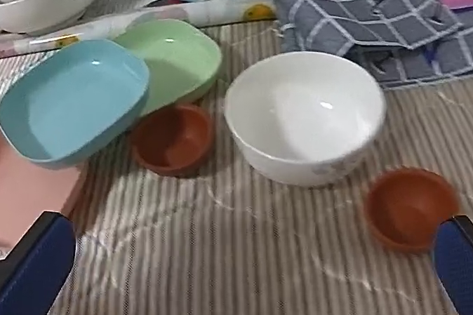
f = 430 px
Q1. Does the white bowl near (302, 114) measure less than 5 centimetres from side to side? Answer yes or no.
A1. No.

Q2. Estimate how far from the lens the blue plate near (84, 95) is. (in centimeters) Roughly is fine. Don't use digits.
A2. Thirty-nine centimetres.

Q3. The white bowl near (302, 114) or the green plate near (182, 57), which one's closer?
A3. The white bowl.

